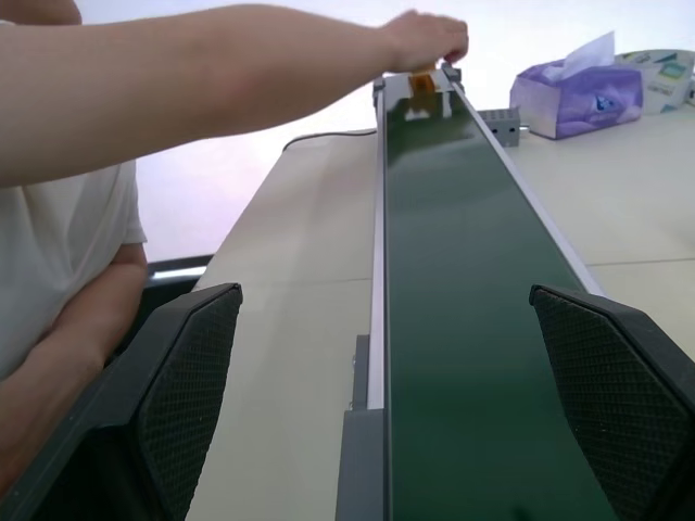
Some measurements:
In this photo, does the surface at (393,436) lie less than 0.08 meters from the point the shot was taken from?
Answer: No.
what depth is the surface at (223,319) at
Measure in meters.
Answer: 0.09 meters.
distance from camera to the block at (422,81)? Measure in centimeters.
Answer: 56 centimeters.
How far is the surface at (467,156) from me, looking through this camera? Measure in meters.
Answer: 0.30 meters.
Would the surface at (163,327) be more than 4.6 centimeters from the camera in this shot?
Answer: Yes.
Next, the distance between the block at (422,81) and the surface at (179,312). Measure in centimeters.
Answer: 55 centimeters.
